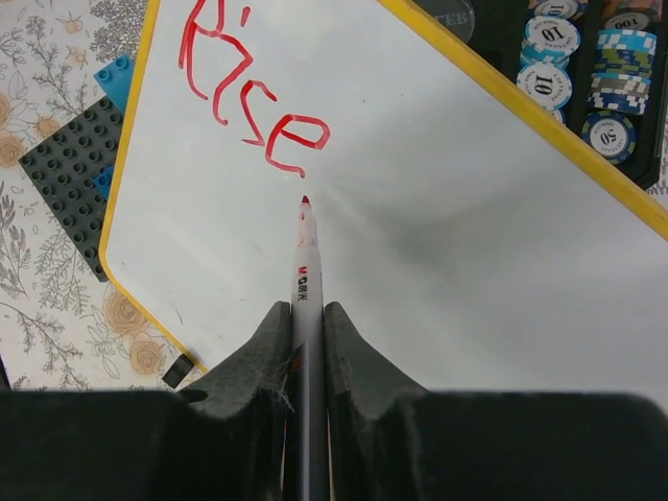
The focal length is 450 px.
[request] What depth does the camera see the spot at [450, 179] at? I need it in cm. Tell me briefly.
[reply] Looking through the camera, the spot at [450, 179] is about 17.3 cm away.
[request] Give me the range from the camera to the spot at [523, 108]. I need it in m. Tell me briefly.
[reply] Looking through the camera, the spot at [523, 108] is about 0.150 m away.
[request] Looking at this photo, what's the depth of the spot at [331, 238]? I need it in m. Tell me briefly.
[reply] The range from the camera to the spot at [331, 238] is 0.212 m.
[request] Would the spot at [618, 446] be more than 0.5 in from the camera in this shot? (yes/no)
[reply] yes
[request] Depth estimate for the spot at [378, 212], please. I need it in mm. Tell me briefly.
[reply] The spot at [378, 212] is at a depth of 195 mm.
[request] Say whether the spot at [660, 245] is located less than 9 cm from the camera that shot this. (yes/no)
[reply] no
